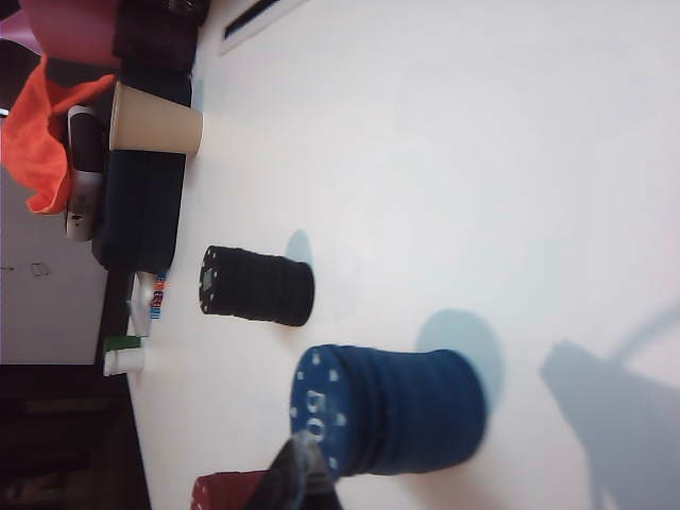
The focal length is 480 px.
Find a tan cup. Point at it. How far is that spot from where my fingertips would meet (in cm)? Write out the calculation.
Where the fingertips would meet: at (300, 441), depth ≈ 9.6 cm
Tan cup: at (147, 122), depth ≈ 54.2 cm
Ahead = object depth − fingertip depth = 54.2 − 9.6 = 44.6 cm
Right of the fingertips ≈ -21.3 cm
Down from the fingertips ≈ -18.3 cm
Distance = √(ahead² + right² + down²) = √(44.6² + (-21.3)² + (-18.3)²) = 52.7 cm
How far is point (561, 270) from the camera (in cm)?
13.9
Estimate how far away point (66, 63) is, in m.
0.72
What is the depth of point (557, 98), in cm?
14.6
